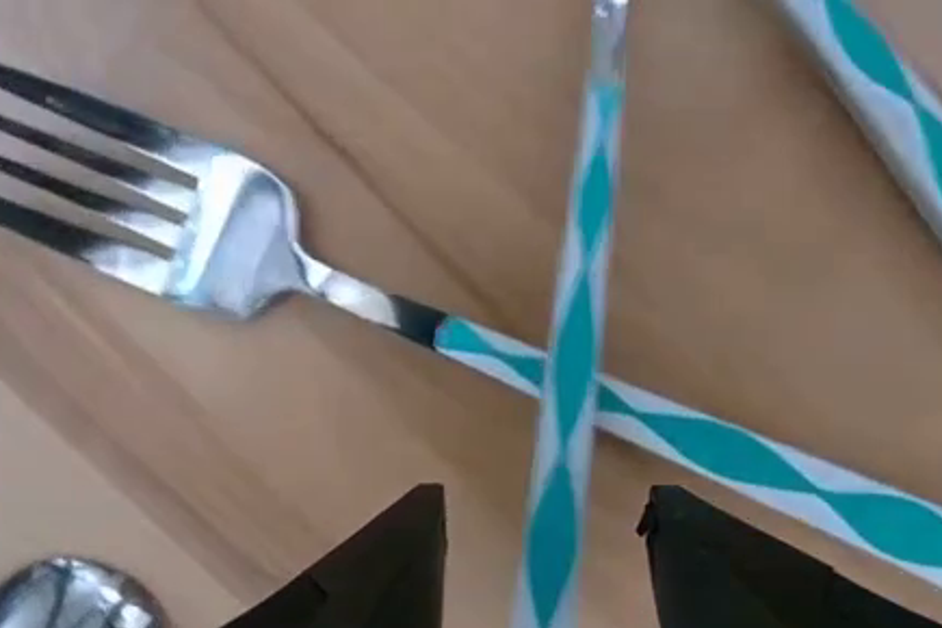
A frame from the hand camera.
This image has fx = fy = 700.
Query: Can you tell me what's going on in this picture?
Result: A gripper with dark jaws is over a wooden surface where a metal fork with a teal-and-white handle lies beneath another handle of the same pattern, with another patterned handle and a shiny rounded metal piece at the edges.
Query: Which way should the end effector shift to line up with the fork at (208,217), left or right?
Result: Left
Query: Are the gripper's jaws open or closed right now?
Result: The gripper's jaws are open, with a gap between them.
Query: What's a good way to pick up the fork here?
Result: Lift away the utensil lying across it first, then grip the fork by its patterned handle rather than by the tines.
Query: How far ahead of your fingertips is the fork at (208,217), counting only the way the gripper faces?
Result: 0.9 inches
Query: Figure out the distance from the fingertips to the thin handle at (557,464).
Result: 0.4 inches
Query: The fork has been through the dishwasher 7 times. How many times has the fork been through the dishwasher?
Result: The fork has been through the dishwasher 7 times.
